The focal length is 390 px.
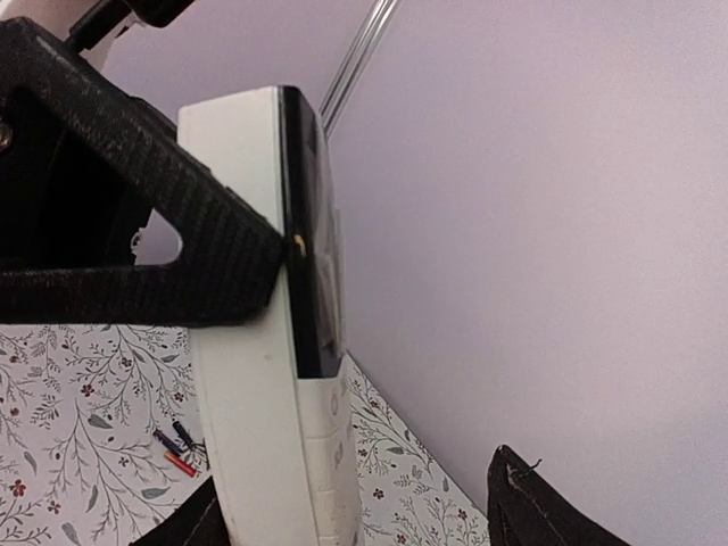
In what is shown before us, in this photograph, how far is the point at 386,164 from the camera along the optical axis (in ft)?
2.14

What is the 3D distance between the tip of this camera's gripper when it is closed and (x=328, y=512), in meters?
0.03

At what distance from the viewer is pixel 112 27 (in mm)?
82

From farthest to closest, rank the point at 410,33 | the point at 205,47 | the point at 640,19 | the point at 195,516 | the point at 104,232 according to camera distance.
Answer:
the point at 410,33 → the point at 205,47 → the point at 640,19 → the point at 104,232 → the point at 195,516

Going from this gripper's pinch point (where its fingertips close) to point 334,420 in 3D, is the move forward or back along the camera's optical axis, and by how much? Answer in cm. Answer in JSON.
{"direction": "back", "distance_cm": 2.7}

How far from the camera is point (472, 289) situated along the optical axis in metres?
0.56

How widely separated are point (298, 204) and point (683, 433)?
1.809 ft

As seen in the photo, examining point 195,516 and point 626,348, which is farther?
point 626,348

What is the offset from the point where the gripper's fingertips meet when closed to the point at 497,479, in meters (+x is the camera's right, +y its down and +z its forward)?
(0.032, 0.001, -0.009)

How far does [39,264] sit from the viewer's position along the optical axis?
0.262 ft

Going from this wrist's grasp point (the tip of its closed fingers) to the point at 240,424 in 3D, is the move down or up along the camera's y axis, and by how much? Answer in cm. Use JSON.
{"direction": "up", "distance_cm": 2.5}

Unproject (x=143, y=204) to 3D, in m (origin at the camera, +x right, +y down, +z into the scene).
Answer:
(-0.066, -0.020, 0.102)

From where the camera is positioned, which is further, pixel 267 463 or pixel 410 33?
pixel 410 33

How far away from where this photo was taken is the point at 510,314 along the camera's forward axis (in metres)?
0.52

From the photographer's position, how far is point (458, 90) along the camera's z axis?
1.815 feet

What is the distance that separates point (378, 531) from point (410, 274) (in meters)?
0.39

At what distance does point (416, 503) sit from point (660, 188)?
21.18 inches

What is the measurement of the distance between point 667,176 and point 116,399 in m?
0.74

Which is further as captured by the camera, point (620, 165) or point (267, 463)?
point (620, 165)

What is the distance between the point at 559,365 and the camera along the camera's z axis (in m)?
0.47

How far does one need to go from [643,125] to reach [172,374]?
0.71 meters

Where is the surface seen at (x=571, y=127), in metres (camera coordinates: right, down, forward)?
(0.276, -0.191, 0.446)

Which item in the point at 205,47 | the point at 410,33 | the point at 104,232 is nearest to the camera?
the point at 104,232

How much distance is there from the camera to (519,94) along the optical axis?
1.608ft

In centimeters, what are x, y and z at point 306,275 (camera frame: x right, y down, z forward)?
(-0.9, 0.1, 6.0)

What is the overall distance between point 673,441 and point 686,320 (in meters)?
0.16

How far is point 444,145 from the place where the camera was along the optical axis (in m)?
0.58
